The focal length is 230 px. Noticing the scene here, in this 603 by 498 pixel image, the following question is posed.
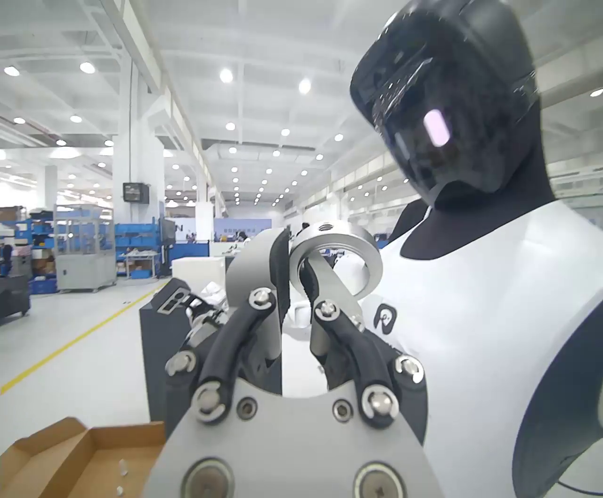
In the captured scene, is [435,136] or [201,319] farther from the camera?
[201,319]

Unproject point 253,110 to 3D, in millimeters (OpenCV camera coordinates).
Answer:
(-1082, -3753, 5856)

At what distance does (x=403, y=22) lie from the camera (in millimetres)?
189

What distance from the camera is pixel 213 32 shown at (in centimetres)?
385.5

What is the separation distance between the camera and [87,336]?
8.748ft

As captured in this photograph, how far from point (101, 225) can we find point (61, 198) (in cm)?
222.2

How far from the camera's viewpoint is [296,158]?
26.449 feet

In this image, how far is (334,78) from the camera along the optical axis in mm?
4783

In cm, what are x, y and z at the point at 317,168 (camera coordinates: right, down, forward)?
(86.3, -310.0, 830.9)

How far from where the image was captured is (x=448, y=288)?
0.211 meters

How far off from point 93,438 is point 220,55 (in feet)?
19.441

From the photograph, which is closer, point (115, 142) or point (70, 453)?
point (70, 453)

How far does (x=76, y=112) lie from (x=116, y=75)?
1.428 metres

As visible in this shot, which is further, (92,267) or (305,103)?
(305,103)

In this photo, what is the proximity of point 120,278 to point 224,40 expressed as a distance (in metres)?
5.874

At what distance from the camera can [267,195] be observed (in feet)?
27.223

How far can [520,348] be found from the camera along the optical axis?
0.510 feet

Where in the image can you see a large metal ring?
[348, 233]
